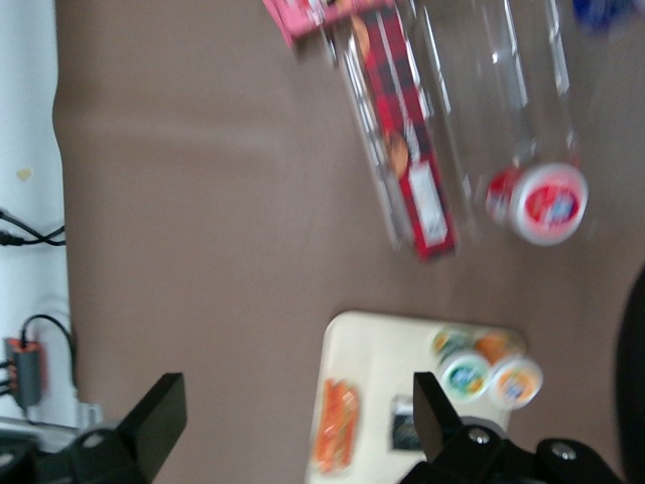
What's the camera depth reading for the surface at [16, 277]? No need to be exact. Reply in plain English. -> I'd estimate 56 cm.
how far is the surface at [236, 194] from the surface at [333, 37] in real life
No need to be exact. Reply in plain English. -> I'd say 22 cm.
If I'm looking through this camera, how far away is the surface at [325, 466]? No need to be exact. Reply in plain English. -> The surface at [325, 466] sits about 56 cm away.
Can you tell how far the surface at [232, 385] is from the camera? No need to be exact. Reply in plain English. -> Estimated at 57 cm.
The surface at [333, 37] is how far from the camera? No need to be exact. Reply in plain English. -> The surface at [333, 37] sits about 45 cm away.
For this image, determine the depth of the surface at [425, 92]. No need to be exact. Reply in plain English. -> That's 46 cm.
